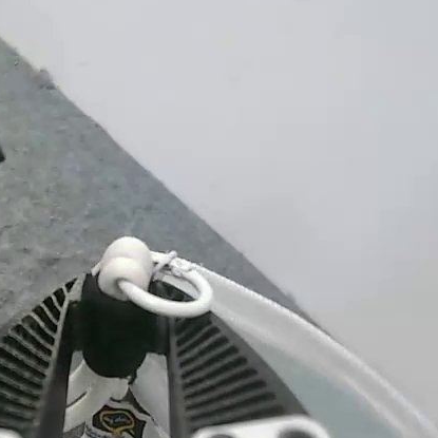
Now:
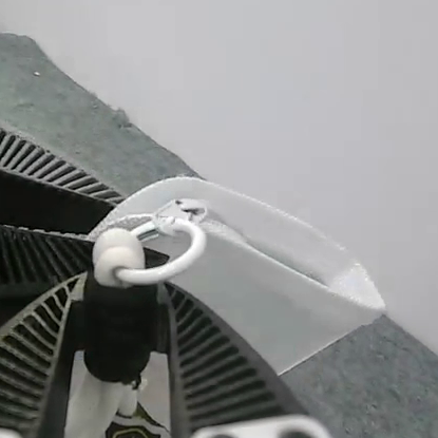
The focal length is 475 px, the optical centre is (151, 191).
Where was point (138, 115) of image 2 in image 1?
[63, 79]
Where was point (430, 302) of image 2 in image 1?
[335, 288]
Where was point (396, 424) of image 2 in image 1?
hidden
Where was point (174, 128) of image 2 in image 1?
[101, 96]
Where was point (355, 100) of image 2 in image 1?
[285, 85]
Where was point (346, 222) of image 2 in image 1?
[265, 206]
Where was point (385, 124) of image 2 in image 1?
[312, 111]
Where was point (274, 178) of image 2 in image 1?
[200, 158]
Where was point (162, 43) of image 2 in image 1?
[94, 3]
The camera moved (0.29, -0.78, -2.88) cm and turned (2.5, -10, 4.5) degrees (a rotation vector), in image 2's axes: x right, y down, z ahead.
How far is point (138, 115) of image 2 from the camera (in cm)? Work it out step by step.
Match in image 1: (63, 79)
Lens distortion: small
Without the rotation = (63, 79) rotated by (-2.5, 10, -4.5) degrees = (140, 106)
Shift in y = 106 - 115 = -9 px, too small to triangulate
Depth by eye: about 68.3 cm
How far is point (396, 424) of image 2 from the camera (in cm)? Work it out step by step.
Match in image 1: hidden, so can't triangulate
Depth by eye: about 39.4 cm
